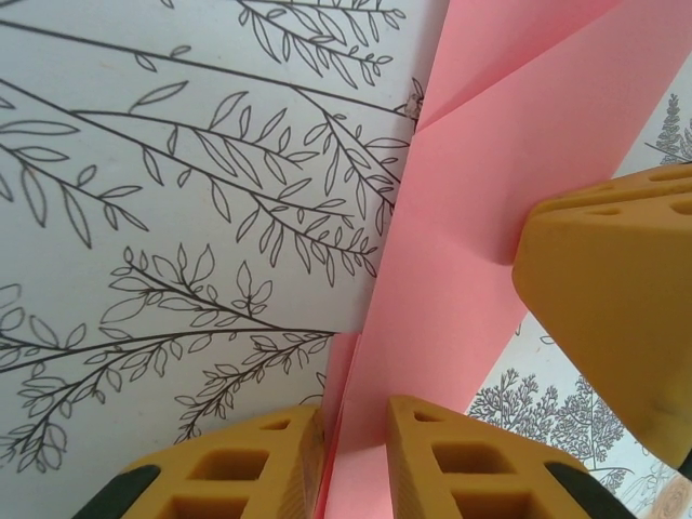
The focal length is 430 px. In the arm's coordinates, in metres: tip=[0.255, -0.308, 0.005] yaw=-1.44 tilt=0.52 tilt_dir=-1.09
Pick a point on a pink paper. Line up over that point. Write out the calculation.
Pink paper: at (551, 130)
Going straight down, the gripper lands at: (347, 415)
Error right in the image: about 0.050 m
Error up in the image: about 0.061 m
Image right, in the arm's axes = (cos(yaw), sin(yaw)) = (cos(-1.44), sin(-1.44)) = (0.130, -0.991)
Image up, in the arm's axes = (-sin(yaw), cos(yaw)) = (0.991, 0.130)
Move = error right * image right + error up * image up = 0.050 * (0.130, -0.991) + 0.061 * (0.991, 0.130) = (0.067, -0.042) m
New position = tip + move = (0.255, -0.308) + (0.067, -0.042) = (0.322, -0.350) m
Distance to move = sqrt(0.067^2 + (-0.042)^2) = 0.079 m
Lined up before the move (within 0.02 m)? 0.079 >= 0.02, so no
